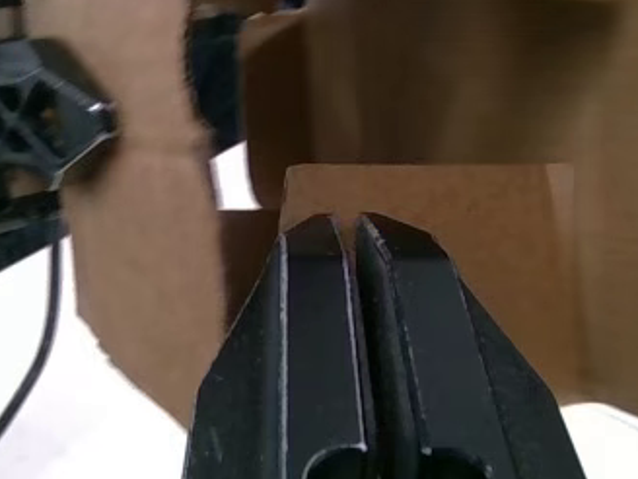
**Question:** What is the distance between the camera and the surface at (557, 178)?
a: 12.0 centimetres
b: 5.2 centimetres
c: 7.9 centimetres
d: 18.2 centimetres
**Answer:** a

**Question:** I need to know: is the surface at (179, 166) over 20 centimetres from the camera?
a: Yes
b: No
**Answer:** b

**Question:** Tell me how far into the scene the surface at (607, 189) sits, measured from the camera.
a: 17.3 centimetres
b: 11.6 centimetres
**Answer:** b

**Question:** I'd like to know the distance between the surface at (592, 61) and the surface at (607, 189).
a: 1.9 centimetres
b: 0.9 centimetres
**Answer:** a

